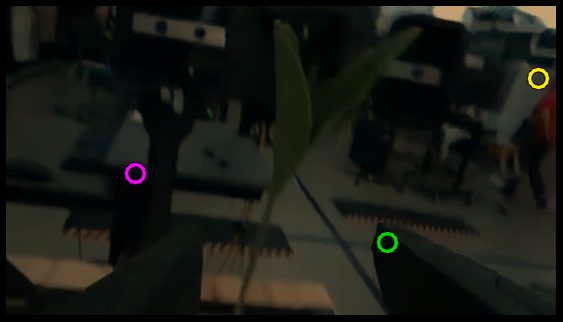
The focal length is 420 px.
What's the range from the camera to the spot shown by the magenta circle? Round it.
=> 38 inches.
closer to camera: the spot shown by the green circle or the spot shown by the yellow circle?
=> The spot shown by the green circle.
